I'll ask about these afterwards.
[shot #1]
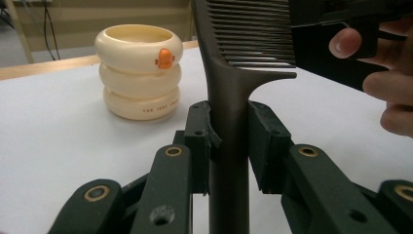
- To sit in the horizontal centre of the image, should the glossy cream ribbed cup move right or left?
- right
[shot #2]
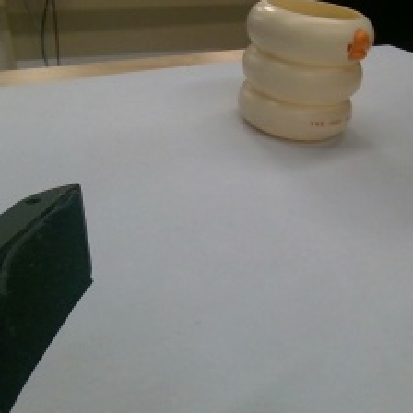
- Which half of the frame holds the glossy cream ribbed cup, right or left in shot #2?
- right
